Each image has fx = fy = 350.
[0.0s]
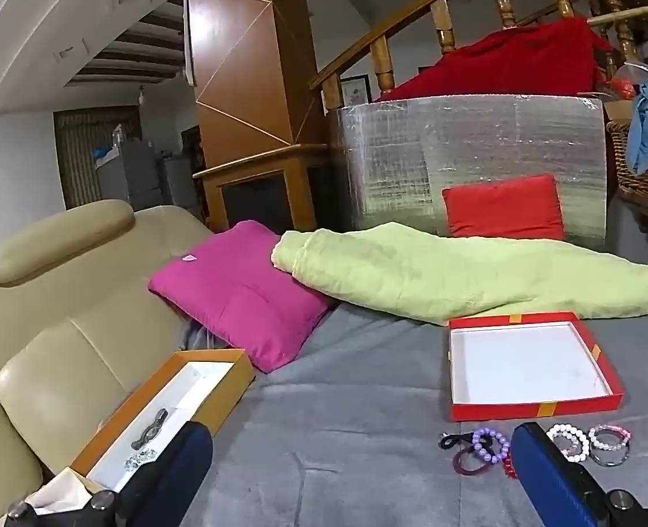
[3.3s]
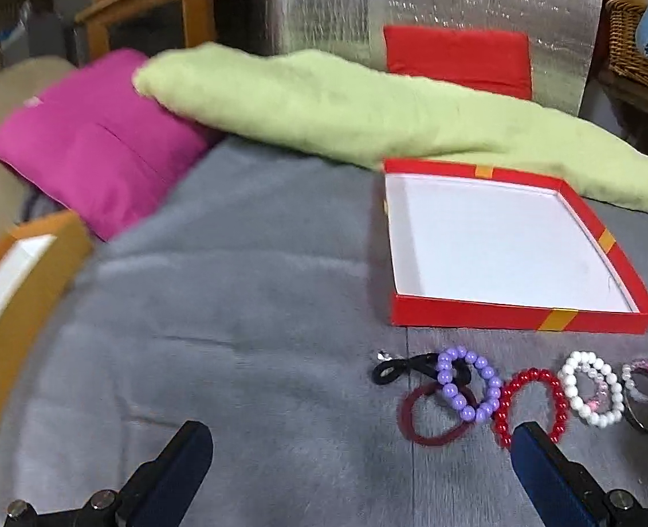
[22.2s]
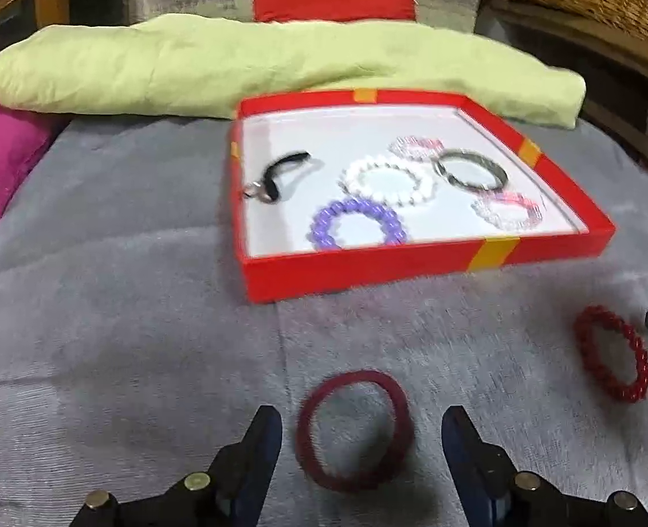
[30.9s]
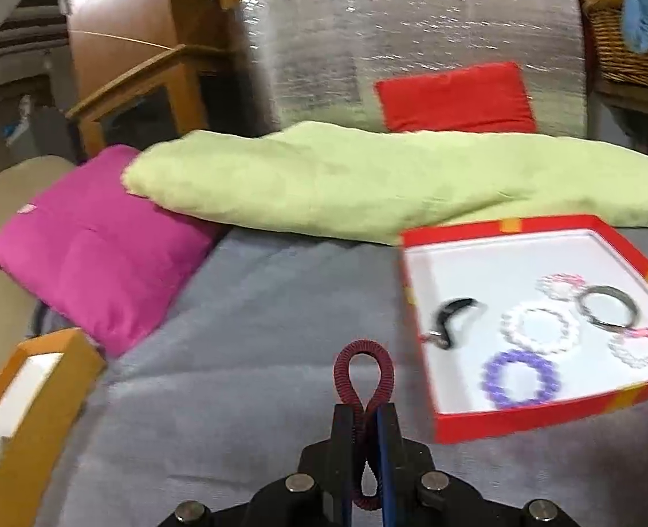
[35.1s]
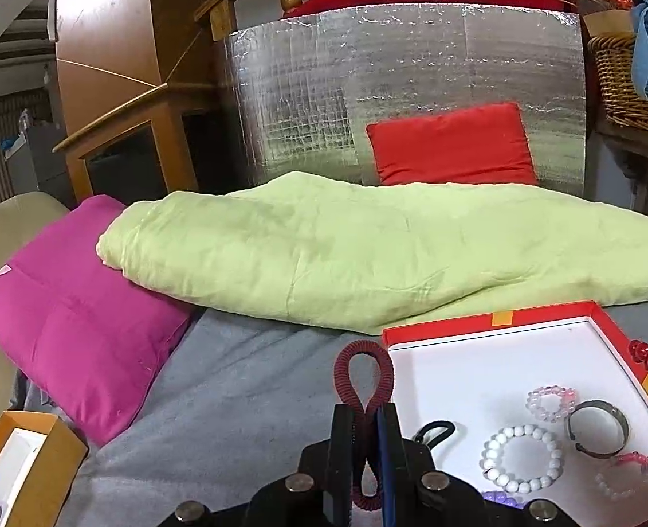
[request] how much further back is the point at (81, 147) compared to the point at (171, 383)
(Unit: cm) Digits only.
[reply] 40.0
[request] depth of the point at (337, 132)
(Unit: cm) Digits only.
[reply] 93.7
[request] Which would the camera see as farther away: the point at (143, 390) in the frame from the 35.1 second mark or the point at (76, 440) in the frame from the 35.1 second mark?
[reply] point at (143, 390) in the frame from the 35.1 second mark
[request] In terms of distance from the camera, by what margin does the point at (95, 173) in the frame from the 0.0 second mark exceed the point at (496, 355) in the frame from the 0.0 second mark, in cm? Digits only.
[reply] 344.0
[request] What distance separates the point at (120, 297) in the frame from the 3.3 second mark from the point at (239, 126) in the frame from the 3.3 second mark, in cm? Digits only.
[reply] 28.8
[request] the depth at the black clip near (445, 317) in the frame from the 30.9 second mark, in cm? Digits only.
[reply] 28.3
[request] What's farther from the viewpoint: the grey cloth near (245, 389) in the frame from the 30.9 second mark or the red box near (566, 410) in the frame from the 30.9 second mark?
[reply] grey cloth
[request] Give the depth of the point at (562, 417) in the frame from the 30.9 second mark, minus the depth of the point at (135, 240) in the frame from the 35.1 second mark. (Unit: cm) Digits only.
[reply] -24.7
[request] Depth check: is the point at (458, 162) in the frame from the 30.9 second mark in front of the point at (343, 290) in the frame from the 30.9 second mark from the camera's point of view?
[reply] no
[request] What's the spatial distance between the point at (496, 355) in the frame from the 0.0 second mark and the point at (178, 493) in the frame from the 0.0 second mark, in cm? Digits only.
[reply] 58.7
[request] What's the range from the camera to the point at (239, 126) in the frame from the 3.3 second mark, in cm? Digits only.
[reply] 47.1
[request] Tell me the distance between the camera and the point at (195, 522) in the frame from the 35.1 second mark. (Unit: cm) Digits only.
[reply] 5.9
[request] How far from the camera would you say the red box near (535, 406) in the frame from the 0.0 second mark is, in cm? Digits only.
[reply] 38.1
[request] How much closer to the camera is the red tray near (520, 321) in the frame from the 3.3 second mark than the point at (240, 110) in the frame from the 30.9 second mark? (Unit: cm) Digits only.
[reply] 74.9
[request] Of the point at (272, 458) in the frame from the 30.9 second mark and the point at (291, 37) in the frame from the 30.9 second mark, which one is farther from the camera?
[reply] point at (291, 37) in the frame from the 30.9 second mark
